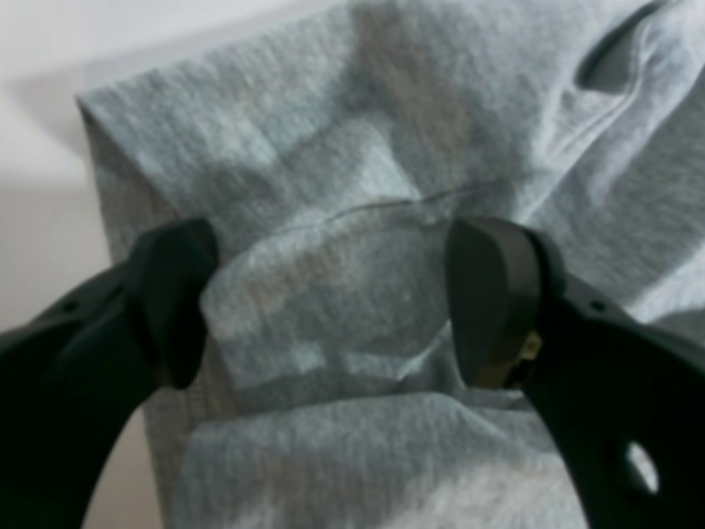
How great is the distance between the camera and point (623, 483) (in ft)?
0.213

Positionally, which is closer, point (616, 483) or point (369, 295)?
point (616, 483)

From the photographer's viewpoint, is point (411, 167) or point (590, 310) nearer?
point (590, 310)

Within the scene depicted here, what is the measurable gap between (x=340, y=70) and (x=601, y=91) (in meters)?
0.071

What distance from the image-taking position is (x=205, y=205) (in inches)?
3.89

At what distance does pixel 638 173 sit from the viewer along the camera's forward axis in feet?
0.389

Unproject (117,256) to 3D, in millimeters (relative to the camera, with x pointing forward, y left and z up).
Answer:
(100, 60, 2)

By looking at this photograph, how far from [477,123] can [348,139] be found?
0.034 metres

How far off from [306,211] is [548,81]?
0.237 ft

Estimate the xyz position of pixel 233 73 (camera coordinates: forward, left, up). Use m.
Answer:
(0.096, 0.029, 0.046)

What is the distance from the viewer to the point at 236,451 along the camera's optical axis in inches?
3.53

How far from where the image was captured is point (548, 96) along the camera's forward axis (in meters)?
0.106

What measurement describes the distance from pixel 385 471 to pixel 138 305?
0.066 meters

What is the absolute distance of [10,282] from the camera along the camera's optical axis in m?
0.094

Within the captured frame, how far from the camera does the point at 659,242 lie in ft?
0.369

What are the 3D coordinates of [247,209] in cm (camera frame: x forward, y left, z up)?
(10.3, 2.7, 1.4)

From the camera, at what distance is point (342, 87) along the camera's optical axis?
10.6cm

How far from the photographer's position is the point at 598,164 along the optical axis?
0.388 ft

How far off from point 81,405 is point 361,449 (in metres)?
0.059

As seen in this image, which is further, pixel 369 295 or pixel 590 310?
pixel 369 295

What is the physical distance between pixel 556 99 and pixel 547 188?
23mm
